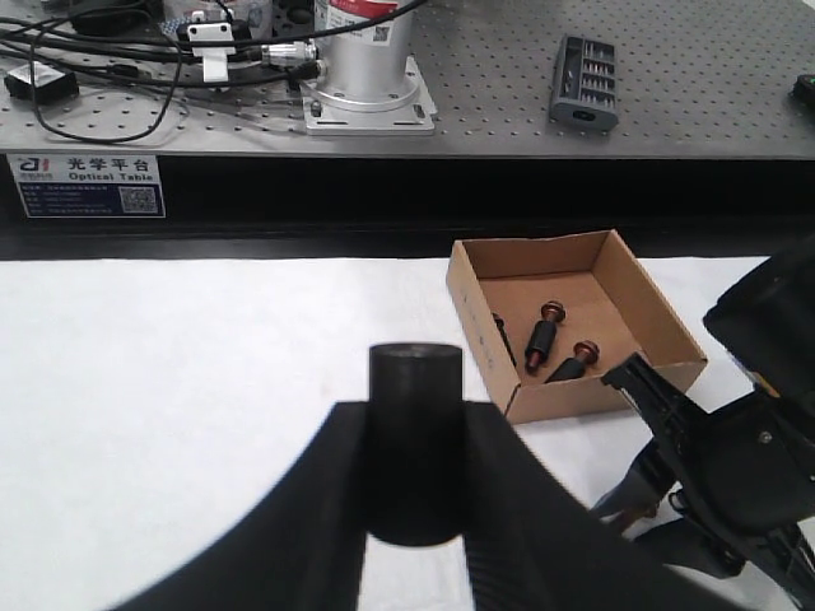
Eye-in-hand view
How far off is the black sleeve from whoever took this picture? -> 10.6 cm
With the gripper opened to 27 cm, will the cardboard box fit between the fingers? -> Yes
